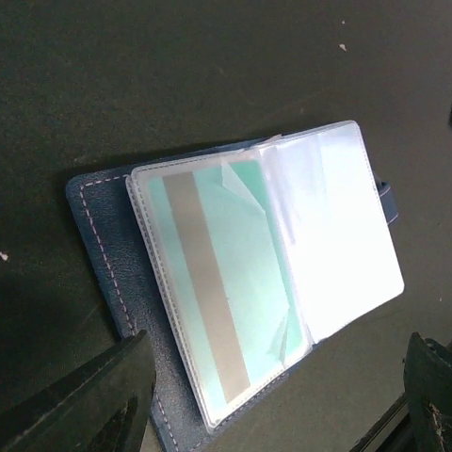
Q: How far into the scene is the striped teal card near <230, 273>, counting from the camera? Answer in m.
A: ~0.140 metres.
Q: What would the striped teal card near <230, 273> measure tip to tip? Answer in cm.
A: ~8.8 centimetres.
